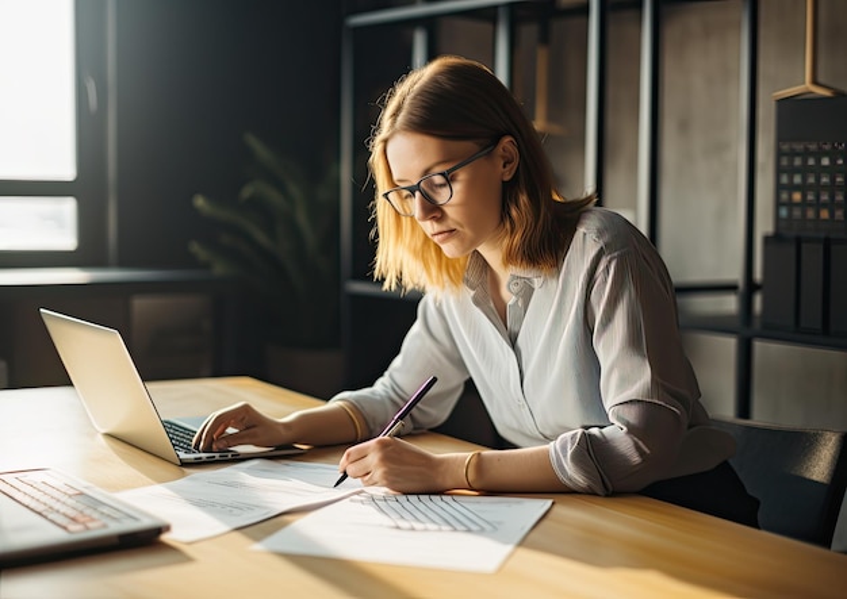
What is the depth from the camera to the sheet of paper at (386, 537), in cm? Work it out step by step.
Opposite edges: (257, 547), (552, 502)
Real span across the view ≈ 34.8 cm
Span in pixels = √((552 − 257)² + (547 − 502)²) = 298 px
Focal length ≈ 1090 px
Depth = focal length × real span / span in pixels = 1090 × 34.8 / 298 = 127.3 cm
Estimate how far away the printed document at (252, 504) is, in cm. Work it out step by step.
Opposite edges: (118, 495), (361, 487)
Real span across the view ≈ 32.7 cm
Span in pixels = √((361 − 118)² + (495 − 487)²) = 243 px
Depth = focal length × real span / span in pixels = 1090 × 32.7 / 243 = 146.7 cm
